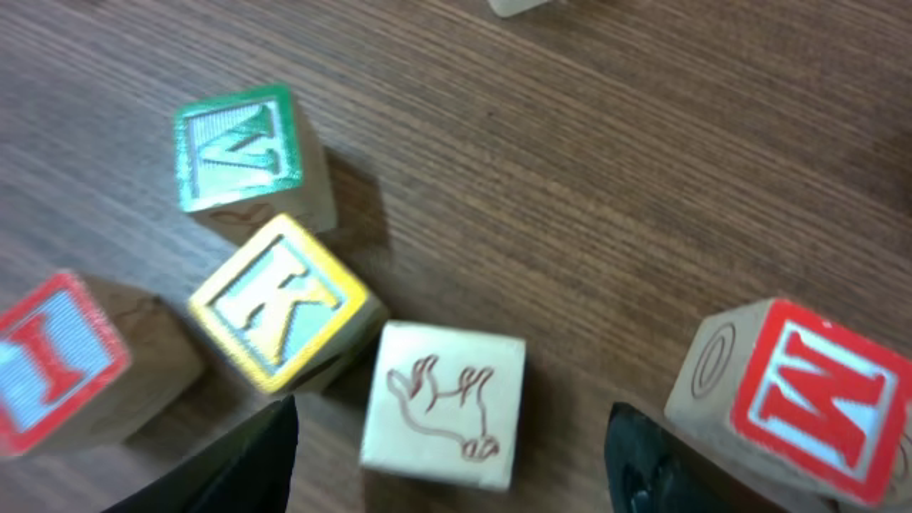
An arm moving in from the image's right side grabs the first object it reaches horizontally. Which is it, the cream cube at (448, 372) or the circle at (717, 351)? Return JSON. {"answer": "the circle"}
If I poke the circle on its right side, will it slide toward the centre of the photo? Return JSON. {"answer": "yes"}
